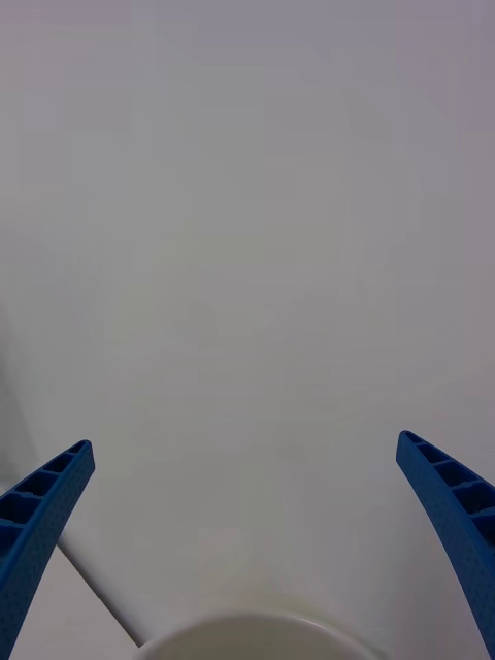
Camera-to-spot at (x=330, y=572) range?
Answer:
~28.7 centimetres
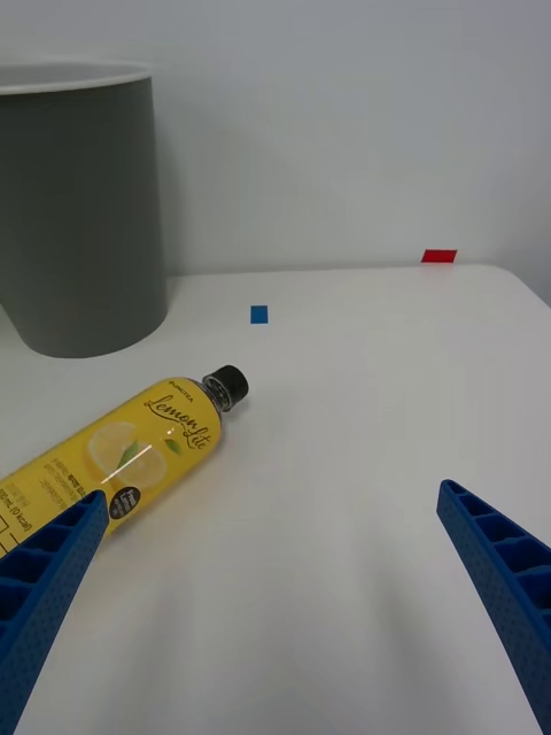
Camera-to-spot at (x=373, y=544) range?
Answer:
~28.6 centimetres
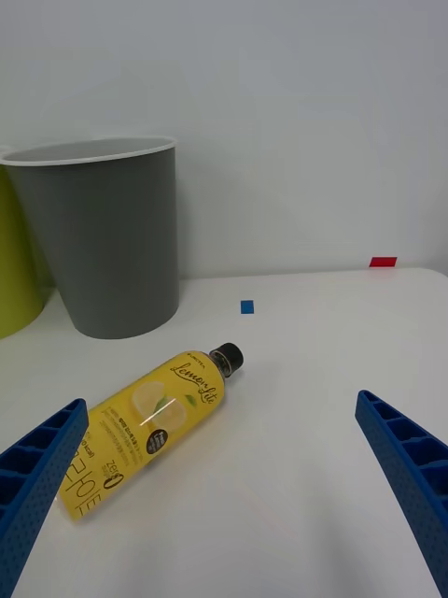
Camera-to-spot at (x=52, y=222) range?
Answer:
~39.4 centimetres
